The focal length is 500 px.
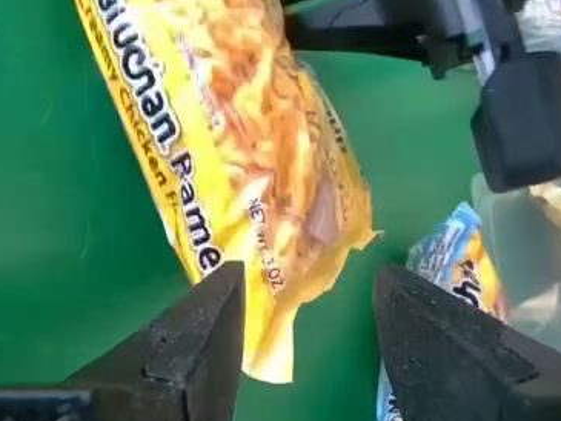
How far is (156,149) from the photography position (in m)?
0.128

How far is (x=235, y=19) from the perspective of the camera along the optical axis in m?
0.137

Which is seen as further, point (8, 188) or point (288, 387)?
point (288, 387)

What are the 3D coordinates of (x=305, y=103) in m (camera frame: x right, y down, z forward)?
(0.008, -0.033, 0.154)

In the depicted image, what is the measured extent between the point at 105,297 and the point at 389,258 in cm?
17.0

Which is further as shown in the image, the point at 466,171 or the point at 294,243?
the point at 466,171

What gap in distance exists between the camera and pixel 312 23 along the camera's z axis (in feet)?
0.635

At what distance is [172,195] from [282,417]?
123 mm

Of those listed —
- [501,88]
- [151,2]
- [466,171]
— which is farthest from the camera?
[466,171]

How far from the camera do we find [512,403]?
0.190ft

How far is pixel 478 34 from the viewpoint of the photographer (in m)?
0.168

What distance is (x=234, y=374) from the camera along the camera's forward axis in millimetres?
90

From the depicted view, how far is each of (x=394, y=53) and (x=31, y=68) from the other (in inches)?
5.53

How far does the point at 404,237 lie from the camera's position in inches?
11.57

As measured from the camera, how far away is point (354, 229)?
17.3cm

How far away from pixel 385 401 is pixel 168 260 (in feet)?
0.395

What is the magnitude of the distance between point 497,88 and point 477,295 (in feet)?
0.468

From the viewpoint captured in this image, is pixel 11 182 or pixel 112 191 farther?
pixel 112 191

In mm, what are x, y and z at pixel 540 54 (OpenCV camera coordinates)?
(81, -49, 154)

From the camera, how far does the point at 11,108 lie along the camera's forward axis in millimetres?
136

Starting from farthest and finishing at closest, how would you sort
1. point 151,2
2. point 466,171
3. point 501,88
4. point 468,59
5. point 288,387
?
1. point 466,171
2. point 288,387
3. point 468,59
4. point 501,88
5. point 151,2

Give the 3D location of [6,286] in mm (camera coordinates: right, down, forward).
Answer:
(-74, 21, 132)

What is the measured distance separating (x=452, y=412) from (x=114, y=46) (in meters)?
0.113
